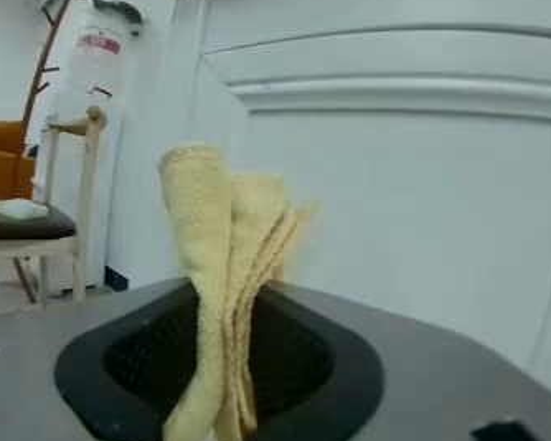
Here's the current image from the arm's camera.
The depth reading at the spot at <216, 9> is 15.6 centimeters.
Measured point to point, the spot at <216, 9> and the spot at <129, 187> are 94.1 centimeters apart.
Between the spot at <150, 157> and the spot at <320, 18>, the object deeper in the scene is the spot at <150, 157>.
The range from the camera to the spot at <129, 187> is 91.5 centimeters.
